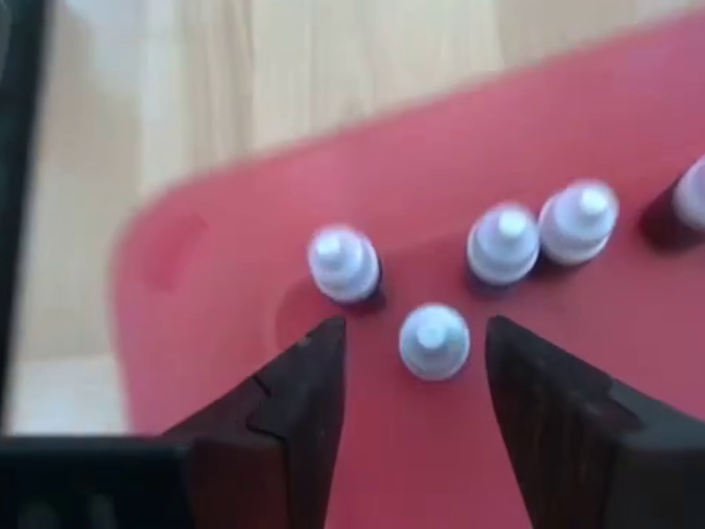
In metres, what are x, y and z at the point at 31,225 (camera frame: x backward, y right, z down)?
(-0.190, -0.124, -0.015)

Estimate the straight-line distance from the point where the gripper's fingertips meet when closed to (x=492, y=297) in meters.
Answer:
0.049

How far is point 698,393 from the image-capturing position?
130 millimetres

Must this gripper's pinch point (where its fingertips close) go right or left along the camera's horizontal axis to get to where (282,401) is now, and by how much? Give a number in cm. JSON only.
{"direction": "left", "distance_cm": 2.6}

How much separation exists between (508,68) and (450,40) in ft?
0.080

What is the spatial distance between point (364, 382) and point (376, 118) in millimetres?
92

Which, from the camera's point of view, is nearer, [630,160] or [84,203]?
[630,160]

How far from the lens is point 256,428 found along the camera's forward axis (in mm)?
60

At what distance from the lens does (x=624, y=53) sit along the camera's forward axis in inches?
6.23

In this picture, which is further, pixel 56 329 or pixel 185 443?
pixel 56 329

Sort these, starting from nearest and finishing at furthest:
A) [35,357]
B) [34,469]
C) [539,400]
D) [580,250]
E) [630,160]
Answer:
[34,469]
[539,400]
[580,250]
[630,160]
[35,357]

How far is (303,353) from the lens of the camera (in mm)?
84

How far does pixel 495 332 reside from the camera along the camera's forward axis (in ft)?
0.315

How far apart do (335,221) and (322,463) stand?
9.8 cm

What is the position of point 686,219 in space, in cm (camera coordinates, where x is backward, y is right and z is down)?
(-11.8, 8.7, -1.2)

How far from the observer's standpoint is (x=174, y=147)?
18.5 centimetres

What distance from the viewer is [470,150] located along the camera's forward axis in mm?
161

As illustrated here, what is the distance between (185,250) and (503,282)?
0.112 metres

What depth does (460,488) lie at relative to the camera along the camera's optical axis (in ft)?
0.451

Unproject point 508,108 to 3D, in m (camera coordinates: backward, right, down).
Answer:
(-0.162, 0.054, -0.054)

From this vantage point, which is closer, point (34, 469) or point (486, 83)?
point (34, 469)

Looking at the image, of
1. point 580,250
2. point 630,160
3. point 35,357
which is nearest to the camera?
point 580,250

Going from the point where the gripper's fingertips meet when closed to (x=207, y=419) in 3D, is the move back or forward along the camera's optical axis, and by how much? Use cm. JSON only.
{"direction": "back", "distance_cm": 4.6}

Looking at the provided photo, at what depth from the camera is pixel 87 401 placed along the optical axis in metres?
0.168

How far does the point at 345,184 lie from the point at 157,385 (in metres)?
0.094

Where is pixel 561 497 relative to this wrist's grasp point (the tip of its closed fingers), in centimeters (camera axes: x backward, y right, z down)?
(3.9, 1.5, 1.7)

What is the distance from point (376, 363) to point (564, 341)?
5.8 cm
